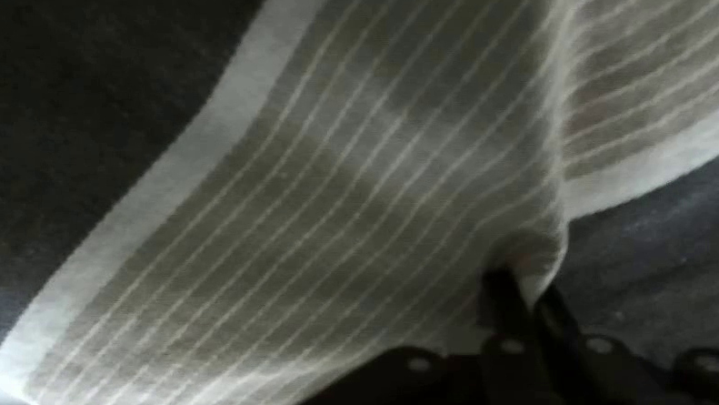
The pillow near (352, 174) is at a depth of 147 millimetres.
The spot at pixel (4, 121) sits 149 millimetres from the camera.
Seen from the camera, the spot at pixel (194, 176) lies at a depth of 147 millimetres.
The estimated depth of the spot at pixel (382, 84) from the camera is 139 millimetres.
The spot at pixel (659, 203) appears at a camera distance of 154 millimetres.
